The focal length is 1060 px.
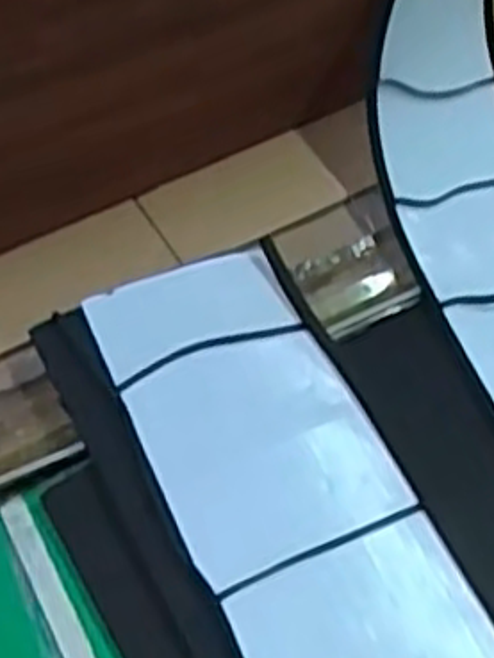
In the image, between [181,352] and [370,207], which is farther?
[370,207]

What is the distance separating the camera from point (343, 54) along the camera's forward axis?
1.808 ft

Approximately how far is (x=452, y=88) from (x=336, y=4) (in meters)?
0.088

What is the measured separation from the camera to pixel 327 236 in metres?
0.554

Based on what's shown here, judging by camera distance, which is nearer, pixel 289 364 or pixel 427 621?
pixel 427 621

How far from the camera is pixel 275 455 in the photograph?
44.6 cm

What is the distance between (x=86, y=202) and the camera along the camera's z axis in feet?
1.707

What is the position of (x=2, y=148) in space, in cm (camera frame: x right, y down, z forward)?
(-10.7, -7.9, 47.1)

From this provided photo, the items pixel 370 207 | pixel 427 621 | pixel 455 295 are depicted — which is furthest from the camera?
pixel 370 207

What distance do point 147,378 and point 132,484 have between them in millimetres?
47

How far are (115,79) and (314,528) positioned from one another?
0.692 ft

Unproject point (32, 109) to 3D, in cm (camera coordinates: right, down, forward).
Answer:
(-9.2, -9.4, 45.7)

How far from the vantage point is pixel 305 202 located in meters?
0.545

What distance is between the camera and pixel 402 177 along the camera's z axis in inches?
21.03

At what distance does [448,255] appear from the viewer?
0.516m

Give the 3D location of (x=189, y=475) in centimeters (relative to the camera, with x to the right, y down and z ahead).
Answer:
(-2.2, 5.7, 43.8)

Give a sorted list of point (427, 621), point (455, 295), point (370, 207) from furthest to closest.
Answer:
1. point (370, 207)
2. point (455, 295)
3. point (427, 621)

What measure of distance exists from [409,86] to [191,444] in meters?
0.227

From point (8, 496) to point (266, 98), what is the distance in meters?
0.233

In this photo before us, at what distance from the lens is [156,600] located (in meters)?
0.423

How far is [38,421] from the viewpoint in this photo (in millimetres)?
477

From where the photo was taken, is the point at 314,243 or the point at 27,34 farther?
the point at 314,243

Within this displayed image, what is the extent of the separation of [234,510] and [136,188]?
18.2cm
